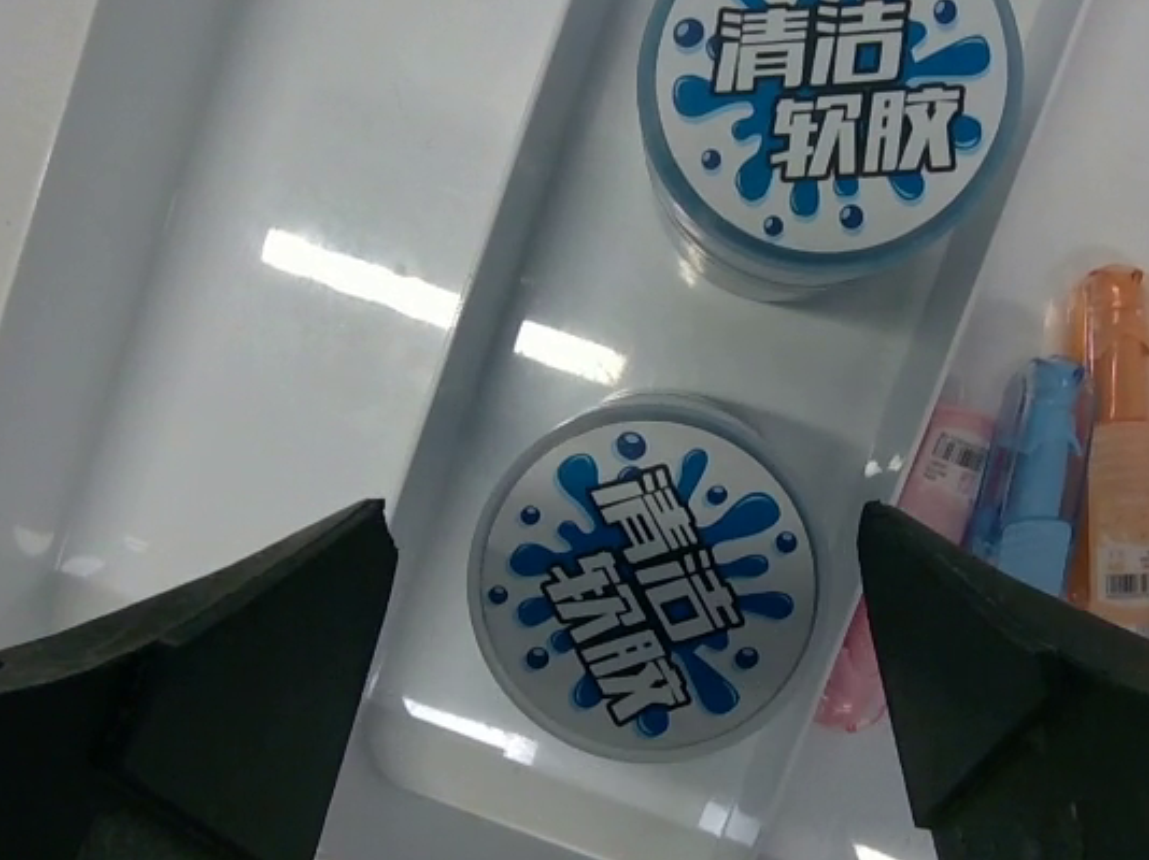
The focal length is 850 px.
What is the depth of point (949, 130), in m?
0.139
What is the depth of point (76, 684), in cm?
7.1
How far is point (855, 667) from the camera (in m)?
0.206
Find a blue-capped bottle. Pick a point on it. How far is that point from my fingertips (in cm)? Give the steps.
Where the fingertips would meet: pixel (622, 524), depth ≈ 14.9 cm
Blue-capped bottle: pixel (1020, 529), depth ≈ 19.3 cm
Forward = object depth - fingertip depth = 19.3 - 14.9 = 4.4 cm
Right of the fingertips ≈ 9.0 cm
Down from the fingertips ≈ 0.7 cm
Straight-line distance = sqrt(forward^2 + right^2 + down^2) = sqrt(4.4^2 + 9.0^2 + 0.7^2) = 10.0 cm
